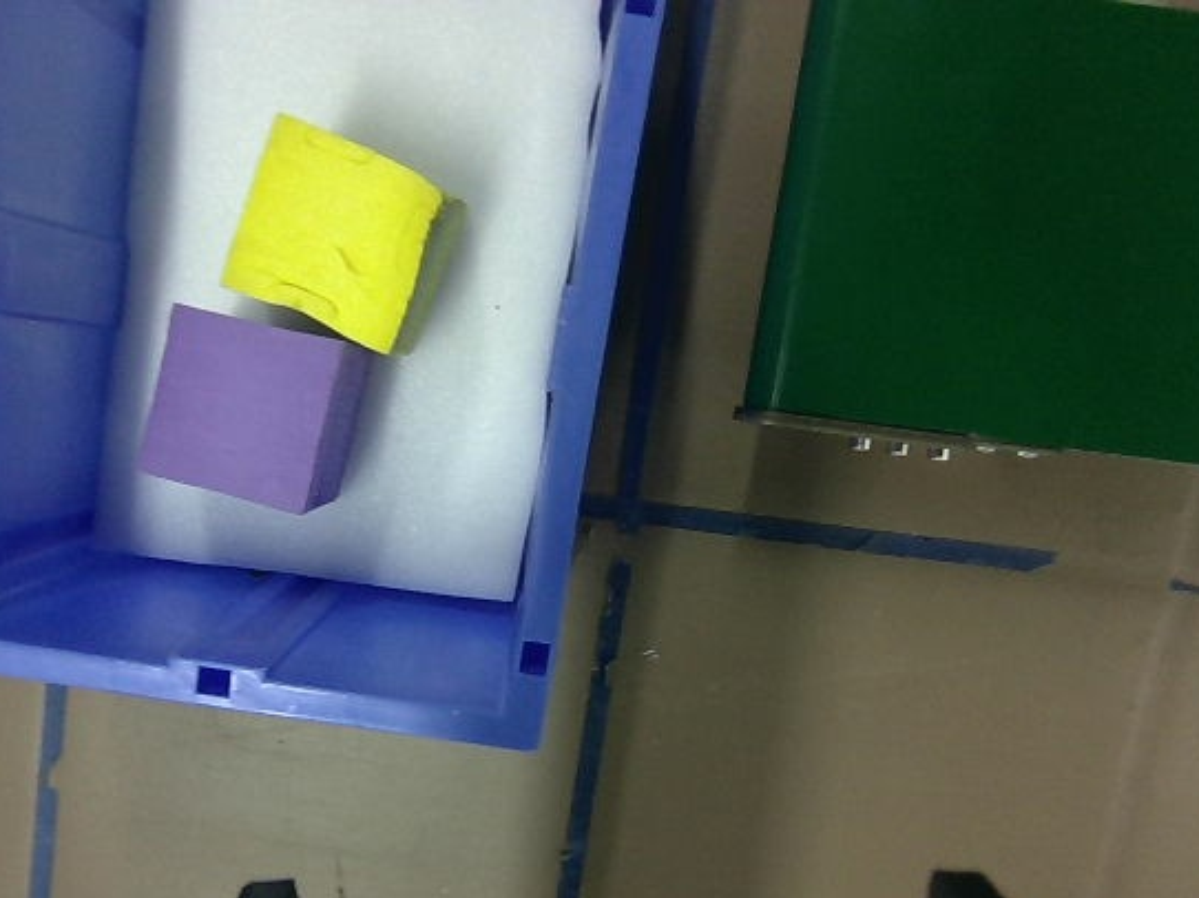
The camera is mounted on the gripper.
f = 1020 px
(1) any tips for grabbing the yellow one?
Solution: Grip gently, its surface looks dented.
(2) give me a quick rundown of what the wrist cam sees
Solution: A blue plastic bin with a white foam liner sits on the left, holding a yellow block and a purple block. A green box-like object is at the upper right. The surface underneath is brownish and marked with strips of blue tape.
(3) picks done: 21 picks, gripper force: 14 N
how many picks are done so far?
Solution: 21 picks
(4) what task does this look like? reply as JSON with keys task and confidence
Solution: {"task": "picking or placing blocks in a bin", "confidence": "medium"}
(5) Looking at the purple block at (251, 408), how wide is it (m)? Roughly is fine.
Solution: approx. 0.07 metres
